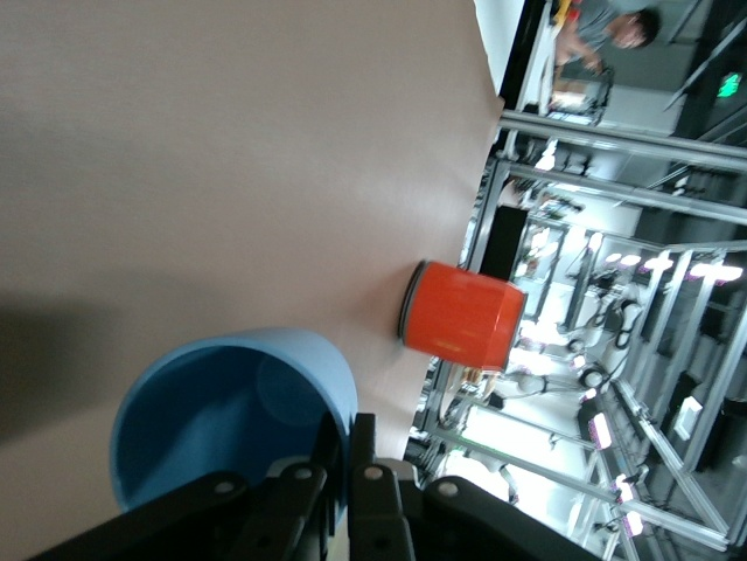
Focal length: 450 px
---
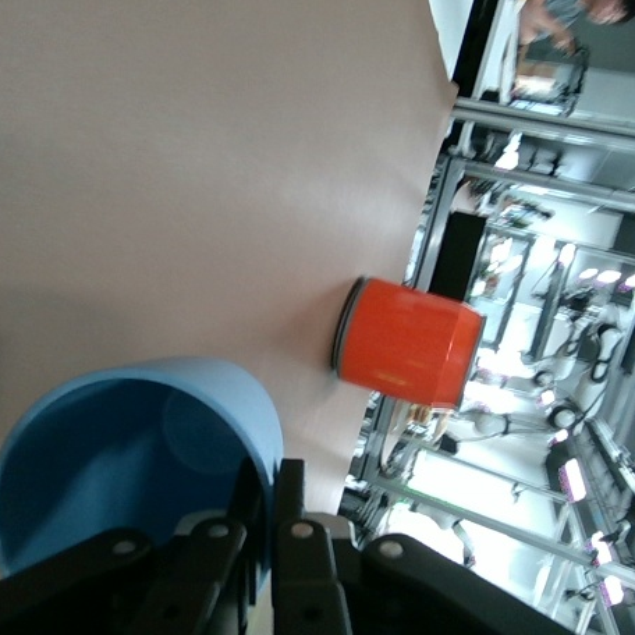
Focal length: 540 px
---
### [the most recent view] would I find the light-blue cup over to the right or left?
left

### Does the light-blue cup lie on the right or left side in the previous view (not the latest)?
left

